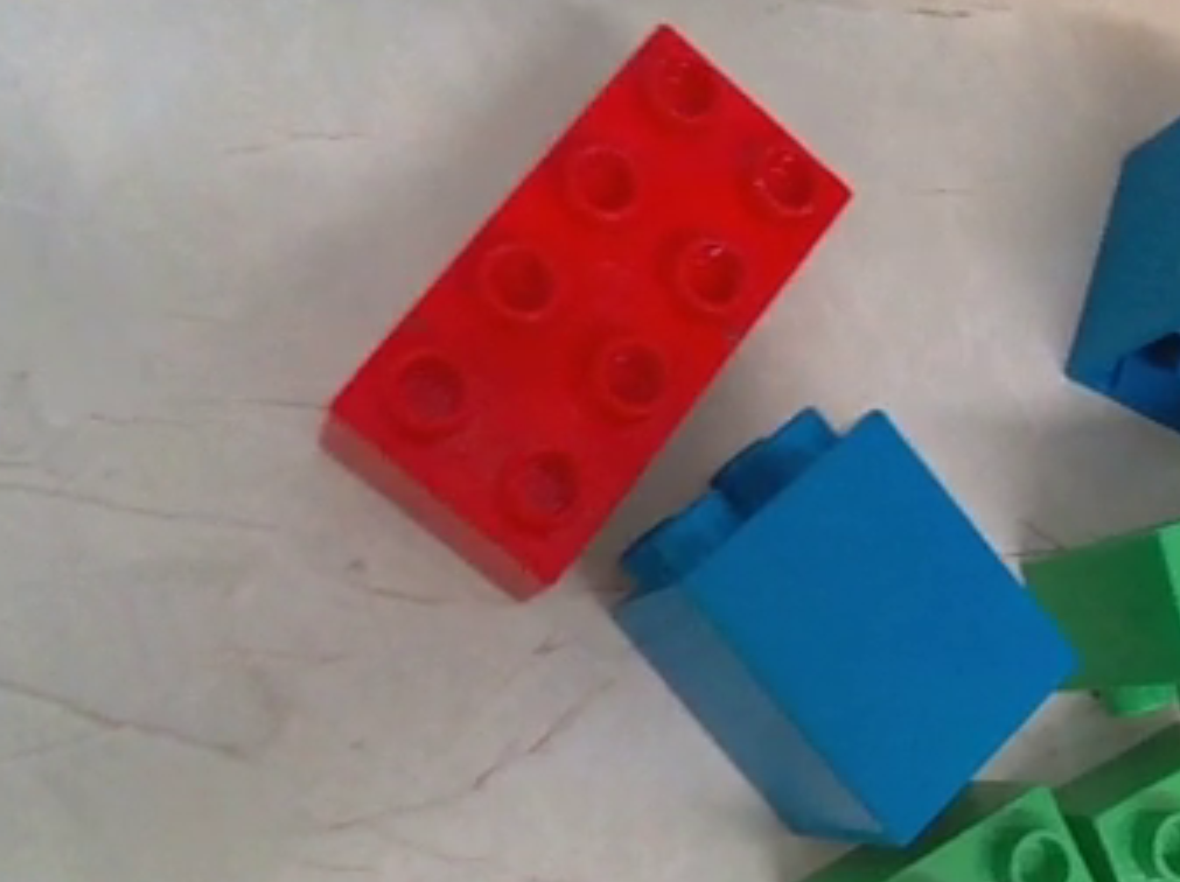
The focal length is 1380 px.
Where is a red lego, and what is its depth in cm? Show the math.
Position in the image: (590, 306)
Edge pixels: (420, 518), (769, 116)
Size in the image = √((769 - 420)² + (518 - 116)²) = 532 px
Real size ≈ 6.5 cm
Distance from the camera = focal length × real size / size in the image = 1380 × 6.5 / 532 = 16.9 cm
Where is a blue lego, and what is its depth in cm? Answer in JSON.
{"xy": [845, 624], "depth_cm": 15.1}
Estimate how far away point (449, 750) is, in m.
0.167
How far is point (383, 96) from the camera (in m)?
0.172
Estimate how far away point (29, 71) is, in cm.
15.9
